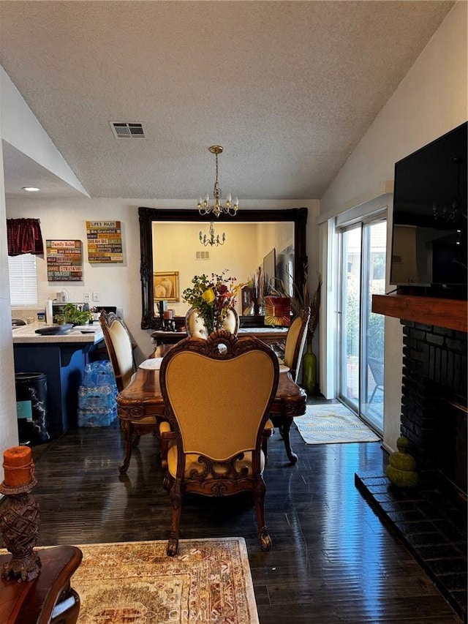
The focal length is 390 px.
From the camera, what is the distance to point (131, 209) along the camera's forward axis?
4.71 meters

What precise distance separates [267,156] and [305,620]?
3.57 m

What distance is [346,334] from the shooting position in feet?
14.4

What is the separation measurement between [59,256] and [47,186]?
912mm

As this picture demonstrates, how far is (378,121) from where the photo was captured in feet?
10.5

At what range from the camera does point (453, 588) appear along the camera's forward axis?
65.6 inches

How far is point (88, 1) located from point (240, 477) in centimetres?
270

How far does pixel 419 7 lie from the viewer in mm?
2213

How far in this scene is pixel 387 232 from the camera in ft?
10.1

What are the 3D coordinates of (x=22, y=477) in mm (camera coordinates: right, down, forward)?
(-568, 443, 1052)

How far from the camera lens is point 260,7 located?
2229mm

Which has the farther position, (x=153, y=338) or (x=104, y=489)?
(x=153, y=338)

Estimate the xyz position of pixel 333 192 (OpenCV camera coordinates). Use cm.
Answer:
(110, -131, 430)

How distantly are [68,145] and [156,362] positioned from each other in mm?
2200

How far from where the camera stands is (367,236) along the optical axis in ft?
12.2

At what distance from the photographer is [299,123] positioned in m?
3.32

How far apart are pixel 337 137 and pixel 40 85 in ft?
7.99

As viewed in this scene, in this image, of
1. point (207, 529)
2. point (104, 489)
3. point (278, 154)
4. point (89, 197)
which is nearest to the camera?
point (207, 529)

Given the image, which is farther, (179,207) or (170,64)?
(179,207)

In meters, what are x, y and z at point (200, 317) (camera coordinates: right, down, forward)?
(-0.24, 0.04, 2.84)

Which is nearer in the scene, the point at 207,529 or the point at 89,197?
the point at 207,529

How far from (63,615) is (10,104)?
10.1 ft

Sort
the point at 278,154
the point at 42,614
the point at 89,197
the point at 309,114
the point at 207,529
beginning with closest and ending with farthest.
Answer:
the point at 42,614 < the point at 207,529 < the point at 309,114 < the point at 278,154 < the point at 89,197
